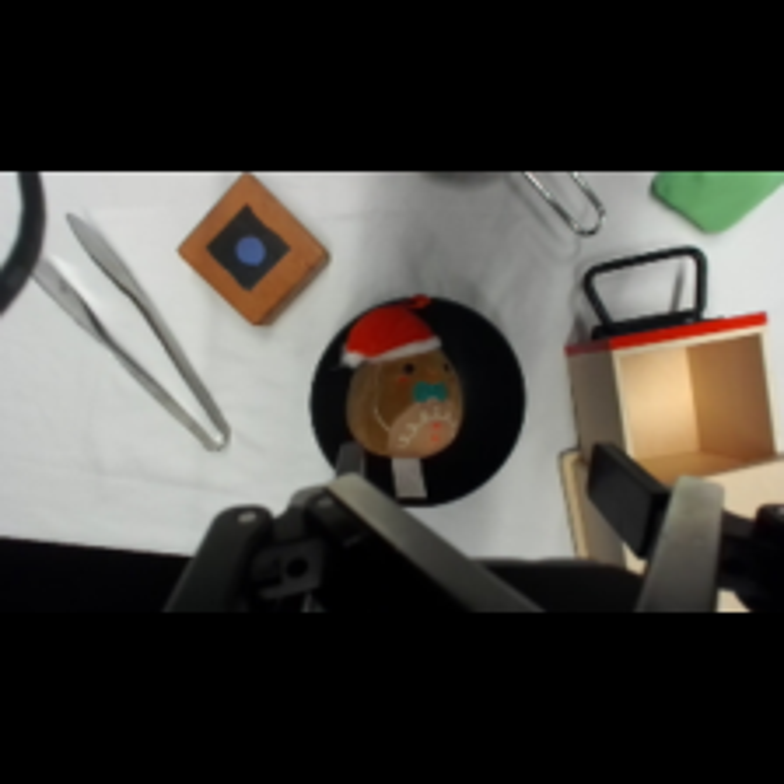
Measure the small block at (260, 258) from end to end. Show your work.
Actual span ≈ 9.3 cm
Edge pixels: (213, 211), (297, 295)
Span in the image = sqrt((297 - 213)^2 + (295 - 211)^2) = 119 px
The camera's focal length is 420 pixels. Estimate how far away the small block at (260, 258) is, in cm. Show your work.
Depth = focal length * actual span / span in the image = 420 * 9.3 / 119 = 32.8 cm
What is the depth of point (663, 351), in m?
0.399
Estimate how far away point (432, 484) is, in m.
0.381
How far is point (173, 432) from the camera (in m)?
0.411
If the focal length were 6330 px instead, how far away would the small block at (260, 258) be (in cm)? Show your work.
Depth = focal length * actual span / span in the image = 6330 * 9.3 / 119 = 494.7 cm
